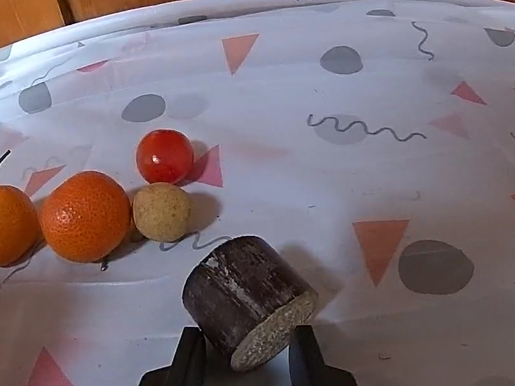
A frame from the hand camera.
Operator: I'm curious how wide the small tan fruit @ (163, 212) is. (in inches) A rough figure will do. Answer in a sentence.
Robot: The span of the small tan fruit @ (163, 212) from edge to edge is 1 in.
Operator: Who's farther from the camera here, the red tomato @ (164, 157) or the dark sugarcane chunk @ (248, 302)? Answer in a sentence.
Robot: Depth comparison of the red tomato @ (164, 157) and the dark sugarcane chunk @ (248, 302): the farther is the red tomato.
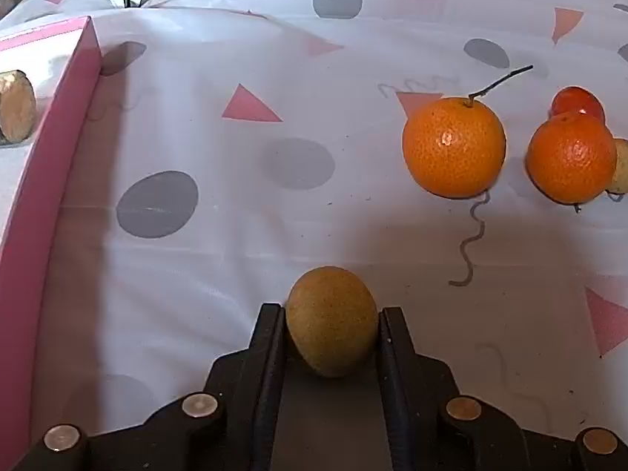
Operator: I'm curious how wide the round brown-green fruit @ (331, 340) is. (in inches) A rough figure will do. Answer in a sentence.
Robot: The span of the round brown-green fruit @ (331, 340) from edge to edge is 1 in.
